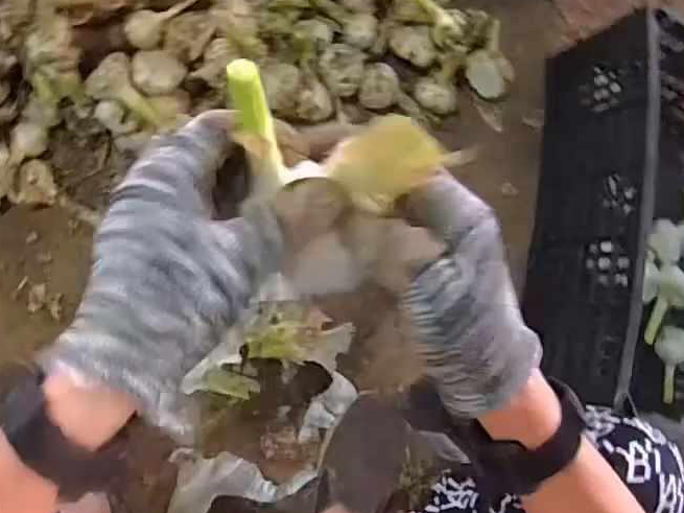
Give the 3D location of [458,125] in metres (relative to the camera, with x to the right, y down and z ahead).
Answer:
(0.155, -0.168, 0.807)

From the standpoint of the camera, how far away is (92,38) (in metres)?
0.597

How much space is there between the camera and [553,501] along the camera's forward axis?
1.003ft

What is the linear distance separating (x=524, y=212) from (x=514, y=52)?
21.8 centimetres

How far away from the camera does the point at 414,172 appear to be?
25.4 cm

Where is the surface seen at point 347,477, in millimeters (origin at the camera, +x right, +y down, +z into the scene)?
(12, 239, 680)

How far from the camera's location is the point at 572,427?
0.290 m

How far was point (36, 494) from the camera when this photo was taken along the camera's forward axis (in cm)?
22.8

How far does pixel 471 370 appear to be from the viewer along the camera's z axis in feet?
0.858

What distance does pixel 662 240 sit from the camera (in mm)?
824

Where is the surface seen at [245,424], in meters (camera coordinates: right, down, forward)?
(-0.106, 0.188, 0.696)

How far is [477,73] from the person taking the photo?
2.572 ft

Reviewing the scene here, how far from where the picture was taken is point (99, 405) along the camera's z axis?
222 millimetres

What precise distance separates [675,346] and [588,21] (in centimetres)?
47.4
